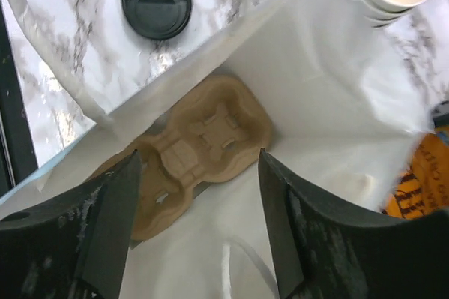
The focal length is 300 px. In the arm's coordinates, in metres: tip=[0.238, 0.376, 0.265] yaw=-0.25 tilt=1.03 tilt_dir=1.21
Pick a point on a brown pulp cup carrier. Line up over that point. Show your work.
Brown pulp cup carrier: at (214, 134)
Spot straight below the gripper: (175, 162)
Error right in the image ≈ 0.048 m
Error up in the image ≈ 0.034 m
Image right, in the arm's axes = (cos(yaw), sin(yaw)) = (cos(-0.25), sin(-0.25)) = (0.969, -0.247)
Image up, in the arm's axes = (-sin(yaw), cos(yaw)) = (0.247, 0.969)
Move = error right × image right + error up × image up = 0.048 × (0.969, -0.247) + 0.034 × (0.247, 0.969) = (0.055, 0.021) m
New position = tip + move = (0.238, 0.376) + (0.055, 0.021) = (0.293, 0.397) m
Length of the move = √(0.055² + 0.021²) = 0.059 m
Lined up already (within 0.02 m)? 0.059 ≥ 0.02, so no
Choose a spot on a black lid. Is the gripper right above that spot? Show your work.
Black lid: at (157, 1)
Spot straight below the gripper: (175, 162)
Error right in the image ≈ -0.023 m
Error up in the image ≈ 0.213 m
Image right, in the arm's axes = (cos(yaw), sin(yaw)) = (cos(-0.25), sin(-0.25)) = (0.969, -0.247)
Image up, in the arm's axes = (-sin(yaw), cos(yaw)) = (0.247, 0.969)
Move = error right × image right + error up × image up = -0.023 × (0.969, -0.247) + 0.213 × (0.247, 0.969) = (0.030, 0.212) m
New position = tip + move = (0.238, 0.376) + (0.030, 0.212) = (0.268, 0.588) m
Length of the move = √(0.030² + 0.212²) = 0.214 m
Lined up (within 0.02 m)? 0.214 ≥ 0.02, so no
